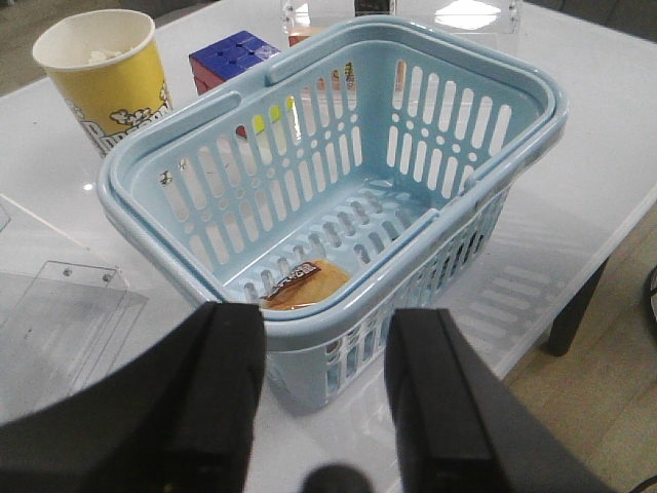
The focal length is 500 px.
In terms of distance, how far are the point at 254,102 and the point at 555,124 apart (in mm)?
236

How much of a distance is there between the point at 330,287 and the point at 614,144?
0.41 m

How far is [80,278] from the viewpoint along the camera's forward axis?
52.9cm

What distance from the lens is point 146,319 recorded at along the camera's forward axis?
1.603 feet

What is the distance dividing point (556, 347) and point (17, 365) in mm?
1128

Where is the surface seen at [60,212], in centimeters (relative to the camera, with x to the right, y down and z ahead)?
(-31.8, -1.4, 59.9)

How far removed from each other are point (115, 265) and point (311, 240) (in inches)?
8.23

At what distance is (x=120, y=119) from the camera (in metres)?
0.53

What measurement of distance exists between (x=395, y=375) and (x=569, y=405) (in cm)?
123.0

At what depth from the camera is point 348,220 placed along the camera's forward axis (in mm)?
547

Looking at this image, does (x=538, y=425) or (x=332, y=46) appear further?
(x=332, y=46)

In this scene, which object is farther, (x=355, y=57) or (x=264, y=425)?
(x=355, y=57)

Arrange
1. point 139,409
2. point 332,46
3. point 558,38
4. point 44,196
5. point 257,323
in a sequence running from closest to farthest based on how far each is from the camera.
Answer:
point 139,409 < point 257,323 < point 332,46 < point 44,196 < point 558,38

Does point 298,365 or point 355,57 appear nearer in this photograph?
point 298,365

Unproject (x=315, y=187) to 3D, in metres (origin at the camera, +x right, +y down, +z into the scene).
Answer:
(-0.015, -0.039, 0.536)

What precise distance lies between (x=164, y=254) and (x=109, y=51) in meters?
0.37

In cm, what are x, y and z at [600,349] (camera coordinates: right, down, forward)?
(65.7, 30.5, 123.1)

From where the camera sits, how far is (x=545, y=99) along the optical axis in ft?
1.24

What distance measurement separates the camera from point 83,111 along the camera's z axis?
0.51 m

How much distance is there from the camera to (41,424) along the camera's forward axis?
69 mm

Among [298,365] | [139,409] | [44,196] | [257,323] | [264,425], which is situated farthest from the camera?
[44,196]

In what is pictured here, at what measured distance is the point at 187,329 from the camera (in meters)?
0.10

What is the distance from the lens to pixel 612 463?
3.471 feet
